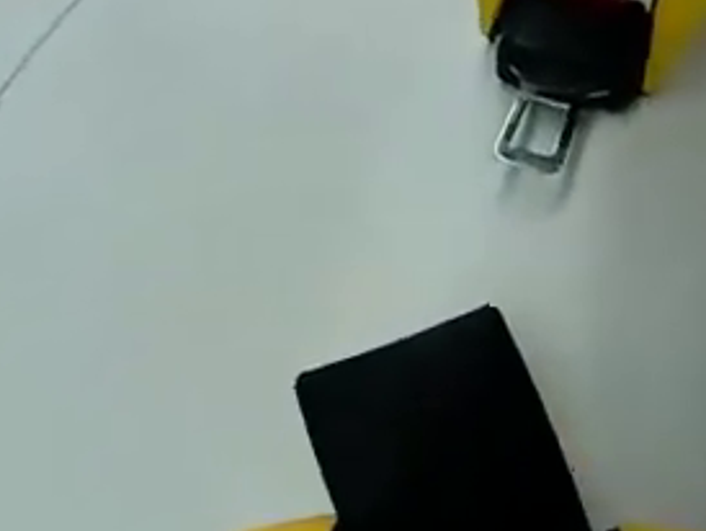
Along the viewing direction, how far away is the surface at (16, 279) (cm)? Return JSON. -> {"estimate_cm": 20.4}
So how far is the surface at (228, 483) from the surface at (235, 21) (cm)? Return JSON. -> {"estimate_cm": 20.6}
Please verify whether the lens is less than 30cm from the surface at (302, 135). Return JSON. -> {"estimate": true}
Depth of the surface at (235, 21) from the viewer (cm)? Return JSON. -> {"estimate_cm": 24.7}
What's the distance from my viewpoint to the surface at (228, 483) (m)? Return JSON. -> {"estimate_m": 0.150}
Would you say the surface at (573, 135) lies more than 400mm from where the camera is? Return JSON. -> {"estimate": false}
